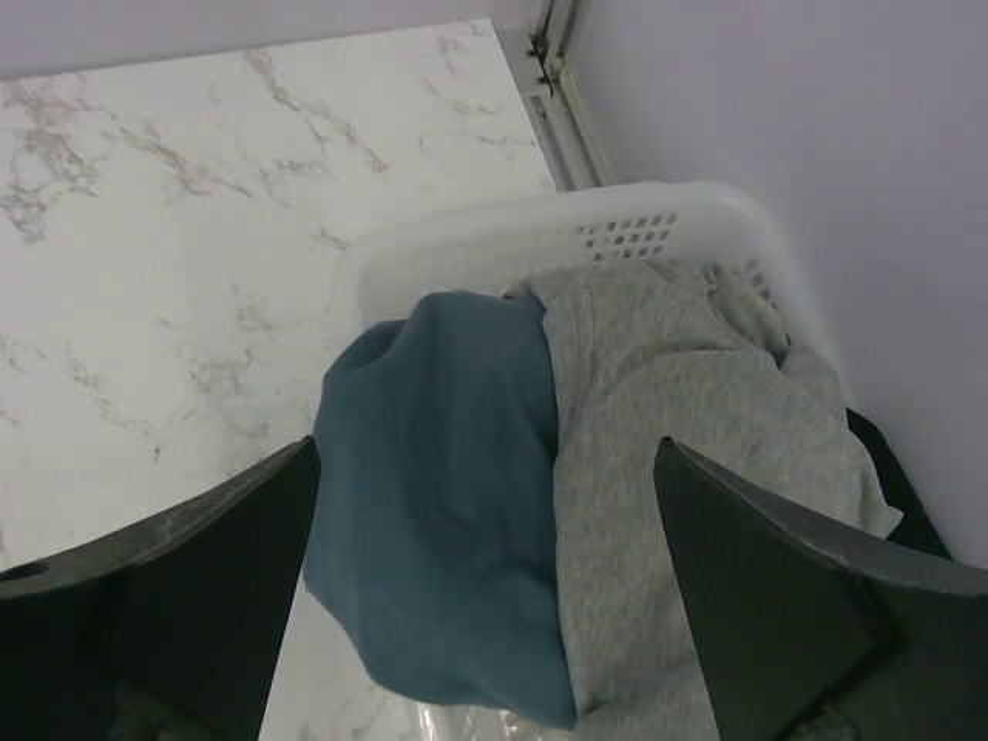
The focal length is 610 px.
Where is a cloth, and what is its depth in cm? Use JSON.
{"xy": [429, 556], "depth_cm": 25.1}
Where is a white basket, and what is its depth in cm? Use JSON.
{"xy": [479, 250], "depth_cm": 33.5}
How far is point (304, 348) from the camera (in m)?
0.40
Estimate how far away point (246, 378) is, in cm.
39.0
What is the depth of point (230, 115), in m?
0.45
